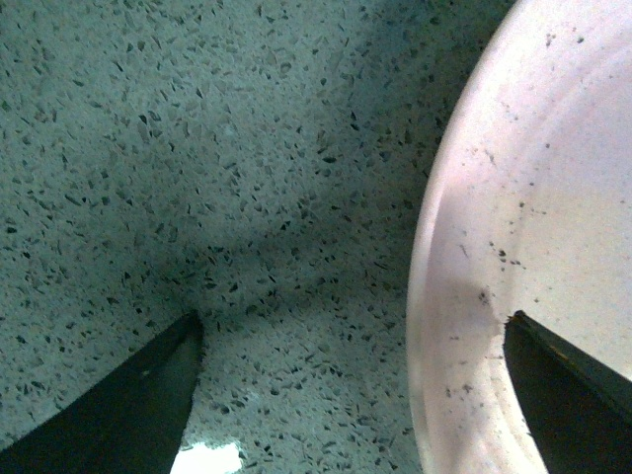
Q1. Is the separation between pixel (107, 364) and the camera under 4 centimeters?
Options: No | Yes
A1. No

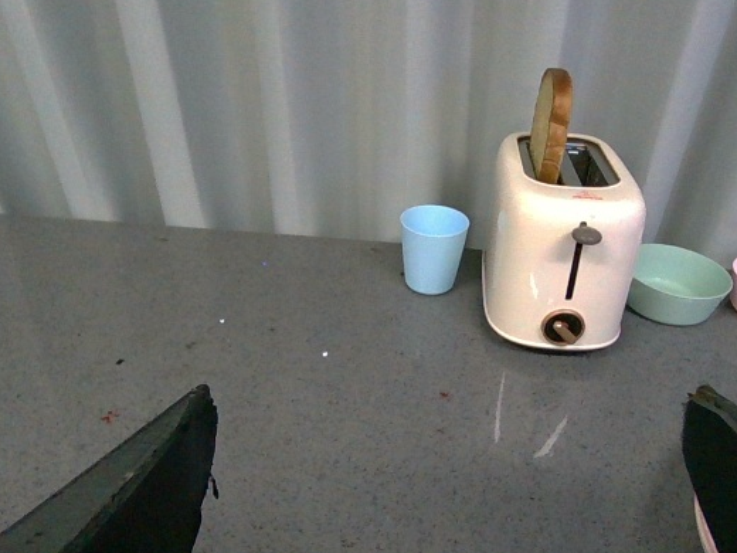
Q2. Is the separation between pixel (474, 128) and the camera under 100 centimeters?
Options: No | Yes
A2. Yes

